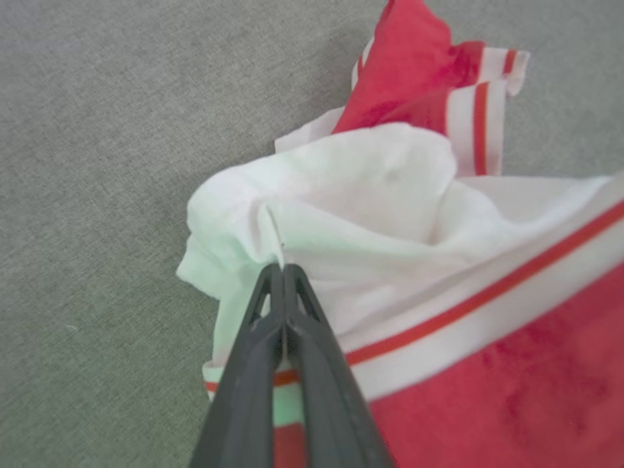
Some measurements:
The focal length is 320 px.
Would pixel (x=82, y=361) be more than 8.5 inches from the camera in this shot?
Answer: no
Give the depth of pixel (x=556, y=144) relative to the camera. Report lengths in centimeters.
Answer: 23 centimeters
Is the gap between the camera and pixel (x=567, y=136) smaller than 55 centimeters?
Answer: yes
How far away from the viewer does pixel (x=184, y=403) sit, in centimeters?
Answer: 13 centimeters
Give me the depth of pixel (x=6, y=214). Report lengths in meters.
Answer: 0.13 meters
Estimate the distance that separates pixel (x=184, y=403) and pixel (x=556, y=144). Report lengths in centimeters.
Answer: 28 centimeters
